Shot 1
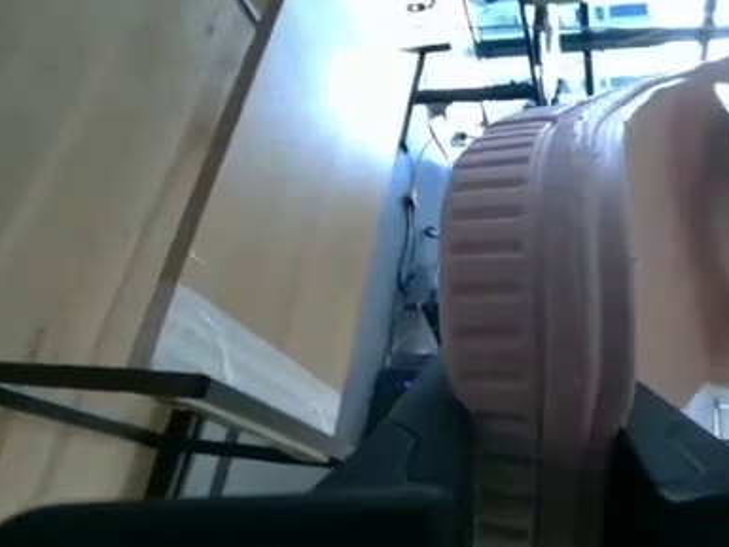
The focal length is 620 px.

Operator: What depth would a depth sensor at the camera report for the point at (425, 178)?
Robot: 12.4 ft
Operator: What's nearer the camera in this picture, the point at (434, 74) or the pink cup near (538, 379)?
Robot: the pink cup near (538, 379)
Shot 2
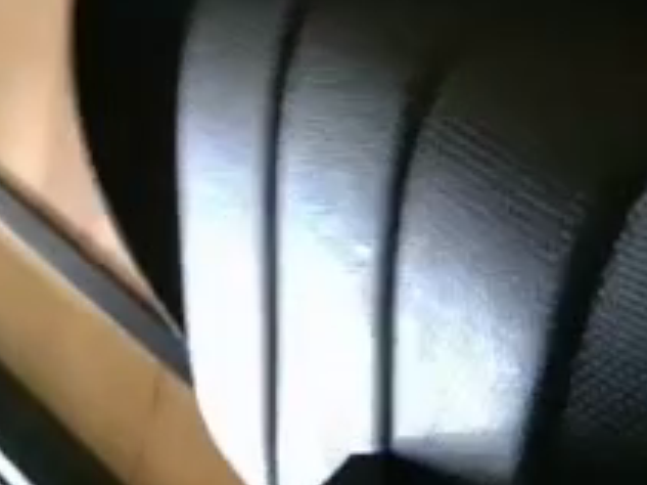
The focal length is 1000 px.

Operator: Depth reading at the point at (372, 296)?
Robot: 0.4 ft
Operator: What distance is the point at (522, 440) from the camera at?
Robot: 0.3 ft
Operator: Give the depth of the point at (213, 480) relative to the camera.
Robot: 0.8 ft
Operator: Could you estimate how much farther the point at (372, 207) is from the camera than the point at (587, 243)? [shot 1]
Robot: 1.5 ft
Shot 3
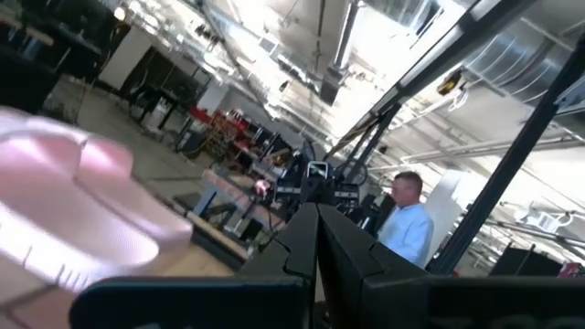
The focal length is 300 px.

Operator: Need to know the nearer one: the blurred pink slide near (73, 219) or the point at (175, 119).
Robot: the blurred pink slide near (73, 219)
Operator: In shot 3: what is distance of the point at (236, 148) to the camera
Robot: 17.5 ft
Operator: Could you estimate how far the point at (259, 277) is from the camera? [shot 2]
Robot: 0.4 ft
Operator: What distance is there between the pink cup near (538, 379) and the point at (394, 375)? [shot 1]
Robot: 10.4 ft
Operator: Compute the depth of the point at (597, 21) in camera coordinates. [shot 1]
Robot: 13.7 ft
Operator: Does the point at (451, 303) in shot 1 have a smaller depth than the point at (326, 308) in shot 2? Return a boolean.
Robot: true
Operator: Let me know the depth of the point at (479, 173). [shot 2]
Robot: 0.3 ft
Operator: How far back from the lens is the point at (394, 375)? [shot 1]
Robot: 10.5 ft
